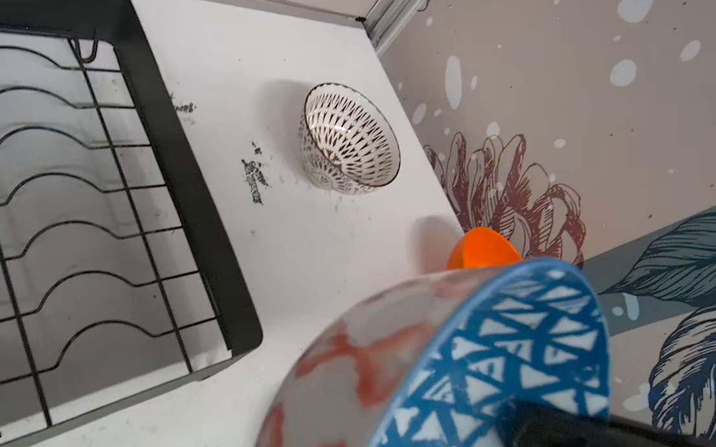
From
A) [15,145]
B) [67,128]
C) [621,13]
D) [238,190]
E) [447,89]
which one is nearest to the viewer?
[15,145]

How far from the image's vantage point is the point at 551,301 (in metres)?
0.121

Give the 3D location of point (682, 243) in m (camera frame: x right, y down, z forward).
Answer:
(0.318, 0.025, 0.527)

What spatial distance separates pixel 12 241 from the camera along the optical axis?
0.770ft

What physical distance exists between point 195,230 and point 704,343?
1.715ft

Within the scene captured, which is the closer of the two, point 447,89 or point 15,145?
point 15,145

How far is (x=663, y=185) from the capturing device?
533 millimetres

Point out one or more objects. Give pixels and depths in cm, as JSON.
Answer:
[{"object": "rack", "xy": [181, 167], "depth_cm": 30.7}]

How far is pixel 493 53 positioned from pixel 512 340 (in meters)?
0.571

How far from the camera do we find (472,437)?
0.488ft

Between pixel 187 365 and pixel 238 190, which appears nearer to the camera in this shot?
pixel 187 365

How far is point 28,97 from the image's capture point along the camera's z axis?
0.284 metres

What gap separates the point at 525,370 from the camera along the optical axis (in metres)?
0.139

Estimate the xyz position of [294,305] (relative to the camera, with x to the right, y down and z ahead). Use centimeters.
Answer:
(-5.8, 6.8, 38.1)

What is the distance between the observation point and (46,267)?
0.244m

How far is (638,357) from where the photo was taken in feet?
1.837

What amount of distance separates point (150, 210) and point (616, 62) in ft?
1.652

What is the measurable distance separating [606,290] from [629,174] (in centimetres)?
12.3
